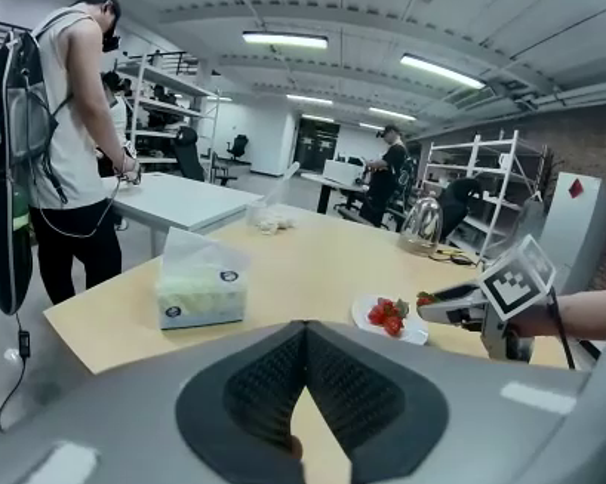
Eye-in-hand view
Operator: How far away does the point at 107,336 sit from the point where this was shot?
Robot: Around 0.8 feet.
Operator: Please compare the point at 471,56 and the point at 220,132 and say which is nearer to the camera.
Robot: The point at 471,56.
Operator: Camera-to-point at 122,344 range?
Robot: Around 0.8 feet.
